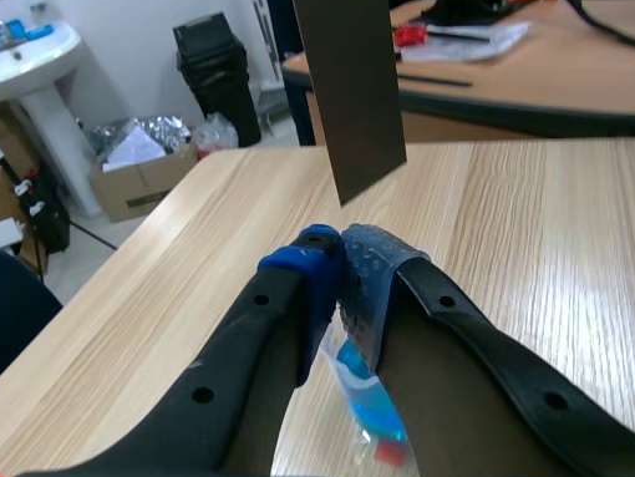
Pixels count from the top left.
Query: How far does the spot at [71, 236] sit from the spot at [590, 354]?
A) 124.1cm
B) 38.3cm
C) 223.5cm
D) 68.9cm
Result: C) 223.5cm
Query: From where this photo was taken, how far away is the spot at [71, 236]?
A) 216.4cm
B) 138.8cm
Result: A) 216.4cm
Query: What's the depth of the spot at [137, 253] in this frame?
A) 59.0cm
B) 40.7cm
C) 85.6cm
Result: A) 59.0cm
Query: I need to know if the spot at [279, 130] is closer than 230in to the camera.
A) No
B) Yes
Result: B) Yes
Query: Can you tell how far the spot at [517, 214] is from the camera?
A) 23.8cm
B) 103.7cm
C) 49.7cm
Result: C) 49.7cm
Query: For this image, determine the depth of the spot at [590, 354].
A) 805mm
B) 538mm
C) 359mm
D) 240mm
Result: C) 359mm
